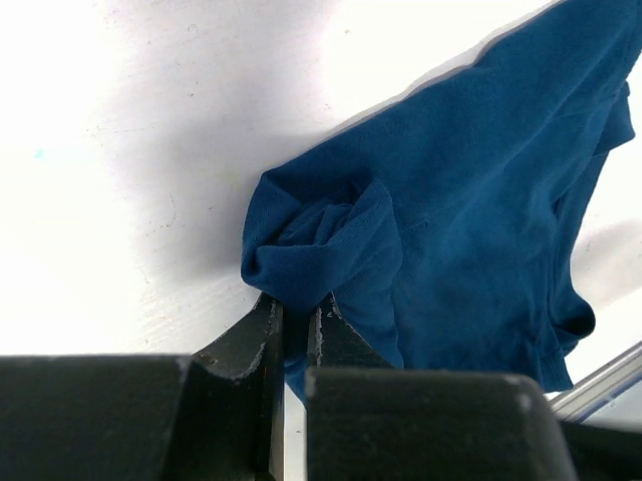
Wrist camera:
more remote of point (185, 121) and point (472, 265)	Point (472, 265).
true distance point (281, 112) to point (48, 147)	7 centimeters.
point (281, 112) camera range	14 centimeters.
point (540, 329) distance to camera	25 centimeters.
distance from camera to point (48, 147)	11 centimeters.
